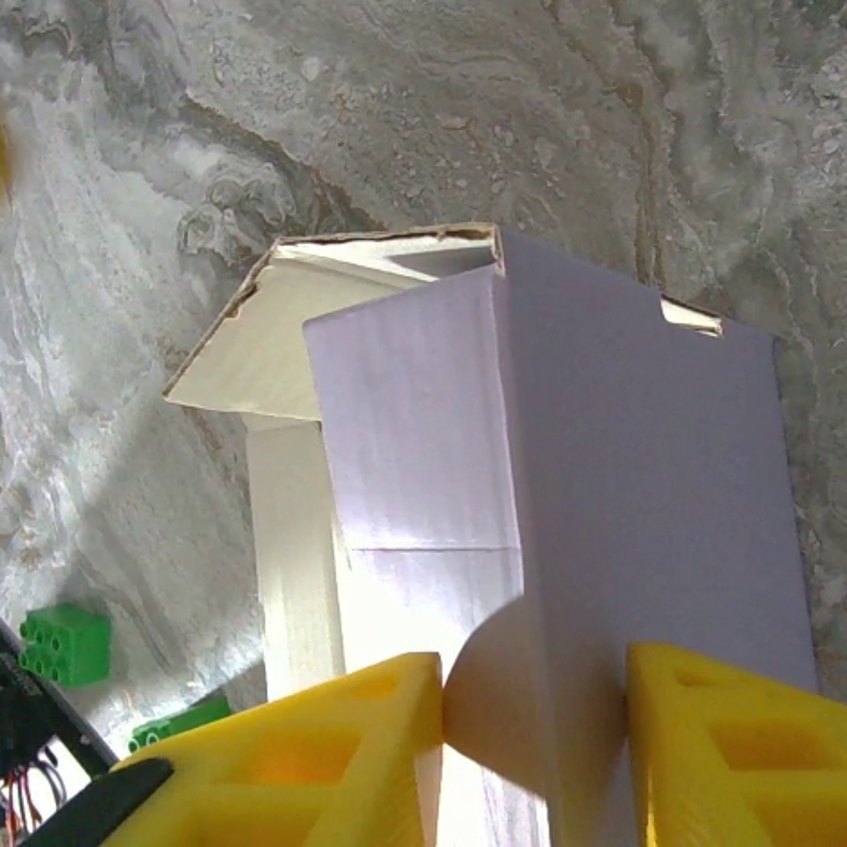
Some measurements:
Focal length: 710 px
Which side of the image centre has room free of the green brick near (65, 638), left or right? right
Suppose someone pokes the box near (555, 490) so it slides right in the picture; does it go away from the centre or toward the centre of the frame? away from the centre
